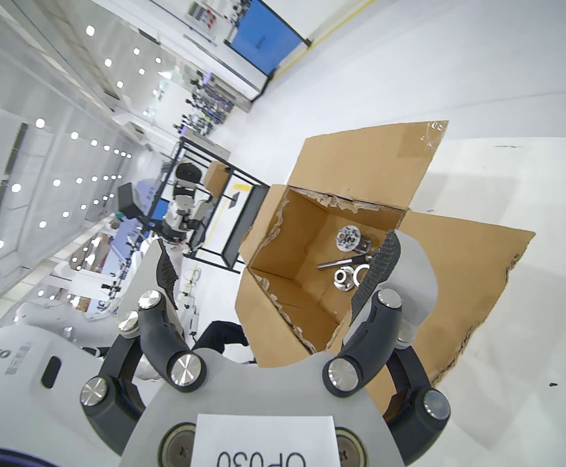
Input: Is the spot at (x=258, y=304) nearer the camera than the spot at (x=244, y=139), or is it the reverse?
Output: spot at (x=258, y=304)
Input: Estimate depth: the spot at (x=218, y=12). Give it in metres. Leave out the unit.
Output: 3.37
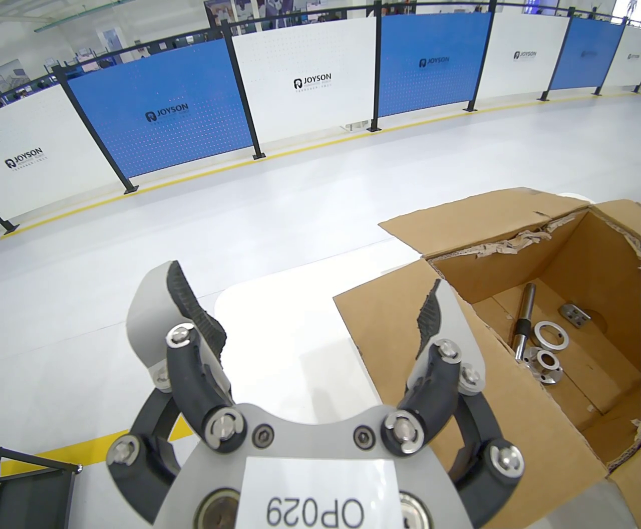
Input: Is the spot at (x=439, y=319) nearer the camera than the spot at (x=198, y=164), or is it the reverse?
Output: spot at (x=439, y=319)
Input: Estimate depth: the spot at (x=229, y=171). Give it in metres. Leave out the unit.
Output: 2.44
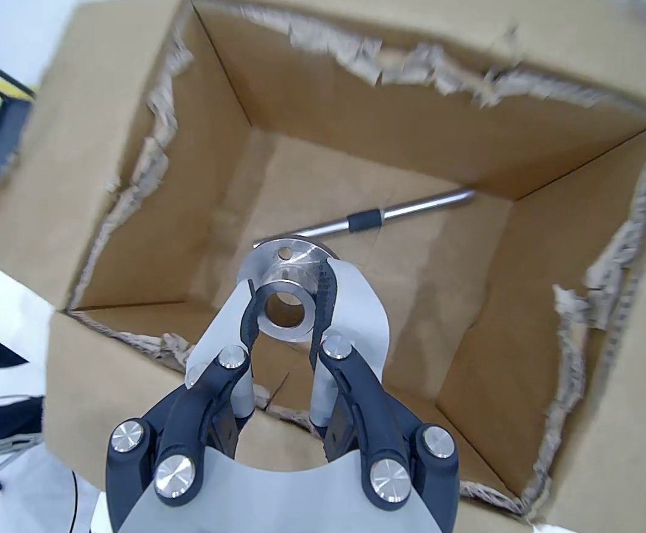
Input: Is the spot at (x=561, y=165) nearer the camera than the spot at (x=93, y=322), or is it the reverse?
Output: spot at (x=93, y=322)
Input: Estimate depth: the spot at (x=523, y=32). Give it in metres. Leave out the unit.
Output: 0.16
